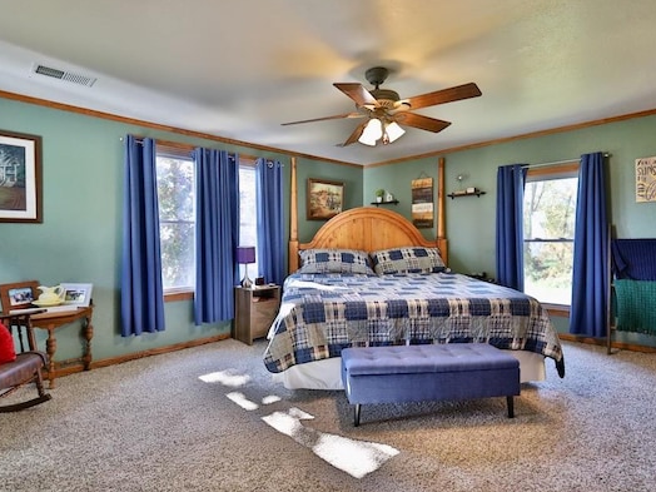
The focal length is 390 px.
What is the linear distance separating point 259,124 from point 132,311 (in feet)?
7.58

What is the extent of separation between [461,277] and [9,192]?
445 cm

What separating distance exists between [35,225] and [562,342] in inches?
215

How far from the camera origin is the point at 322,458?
2119 millimetres

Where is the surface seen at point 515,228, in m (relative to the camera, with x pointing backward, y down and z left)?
(-4.74, -0.21, -2.25)

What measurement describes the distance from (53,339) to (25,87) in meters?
2.07

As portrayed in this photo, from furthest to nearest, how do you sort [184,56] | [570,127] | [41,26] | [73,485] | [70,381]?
[570,127], [70,381], [184,56], [41,26], [73,485]

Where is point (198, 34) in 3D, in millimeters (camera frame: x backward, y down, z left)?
(-2363, -1292, 793)

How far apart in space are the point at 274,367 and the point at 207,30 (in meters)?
2.25

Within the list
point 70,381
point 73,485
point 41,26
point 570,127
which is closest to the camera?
point 73,485

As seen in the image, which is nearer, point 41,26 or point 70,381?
point 41,26

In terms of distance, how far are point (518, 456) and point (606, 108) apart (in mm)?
3439

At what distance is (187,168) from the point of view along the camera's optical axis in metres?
4.42

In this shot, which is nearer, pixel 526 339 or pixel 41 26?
pixel 41 26

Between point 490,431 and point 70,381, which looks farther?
point 70,381

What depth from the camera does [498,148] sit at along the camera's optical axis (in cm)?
498

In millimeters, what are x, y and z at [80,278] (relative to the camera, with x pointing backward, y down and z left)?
(-3610, 305, 2318)

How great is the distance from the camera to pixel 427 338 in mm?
2971

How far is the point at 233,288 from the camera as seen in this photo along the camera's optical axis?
4675 millimetres

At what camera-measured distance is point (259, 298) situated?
4.72m

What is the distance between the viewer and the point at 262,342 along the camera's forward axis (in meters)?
4.55

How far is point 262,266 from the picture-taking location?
500 centimetres

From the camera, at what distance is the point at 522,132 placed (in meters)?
4.60
